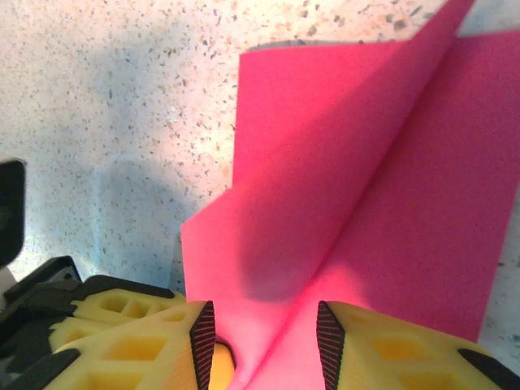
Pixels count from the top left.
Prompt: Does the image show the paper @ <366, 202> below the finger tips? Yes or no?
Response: No.

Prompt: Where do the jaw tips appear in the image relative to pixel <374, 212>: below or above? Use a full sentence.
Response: In the image, the jaw tips are below pixel <374, 212>.

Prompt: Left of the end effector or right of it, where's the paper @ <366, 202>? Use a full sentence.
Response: The paper @ <366, 202> lies to the gripper's right.

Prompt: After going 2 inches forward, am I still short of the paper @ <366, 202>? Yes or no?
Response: no

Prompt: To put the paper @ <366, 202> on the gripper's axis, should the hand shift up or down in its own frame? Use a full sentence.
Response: You'd move up.

